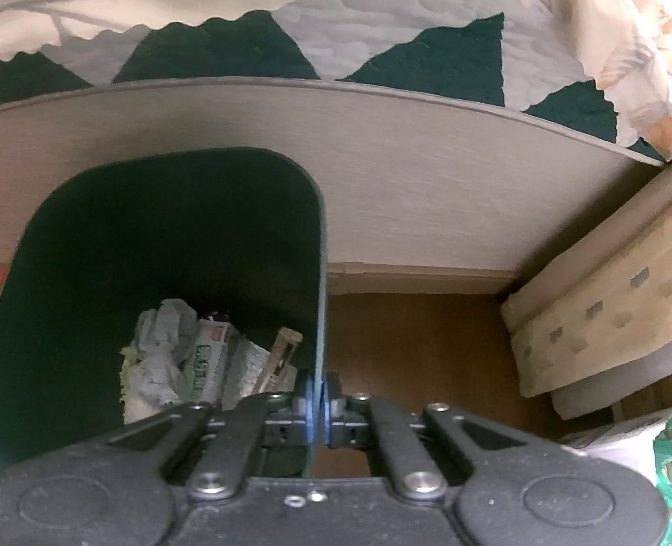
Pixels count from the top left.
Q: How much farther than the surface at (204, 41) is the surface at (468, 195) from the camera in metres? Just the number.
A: 0.203
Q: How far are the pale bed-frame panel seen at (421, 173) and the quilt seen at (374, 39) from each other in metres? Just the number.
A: 0.167
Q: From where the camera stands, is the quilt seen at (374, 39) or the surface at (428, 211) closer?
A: quilt seen at (374, 39)
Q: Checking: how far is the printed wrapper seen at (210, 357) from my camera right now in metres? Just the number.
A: 0.335
